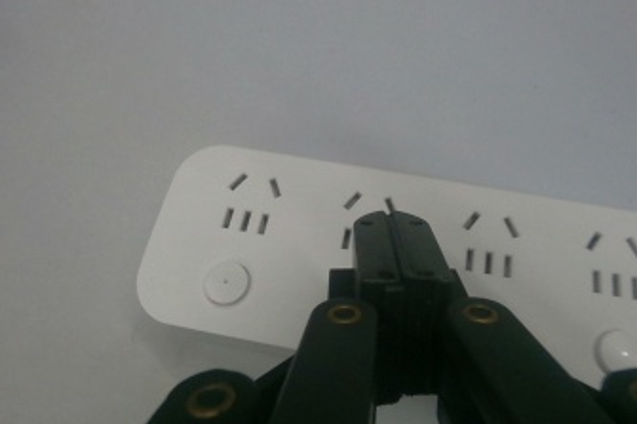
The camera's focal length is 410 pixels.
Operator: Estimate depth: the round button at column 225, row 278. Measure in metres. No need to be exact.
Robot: about 0.13 metres
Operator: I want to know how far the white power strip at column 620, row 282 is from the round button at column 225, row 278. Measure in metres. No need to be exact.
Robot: about 0.13 metres
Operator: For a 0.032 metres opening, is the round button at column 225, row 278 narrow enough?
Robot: yes
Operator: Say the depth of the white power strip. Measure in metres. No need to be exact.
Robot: about 0.13 metres
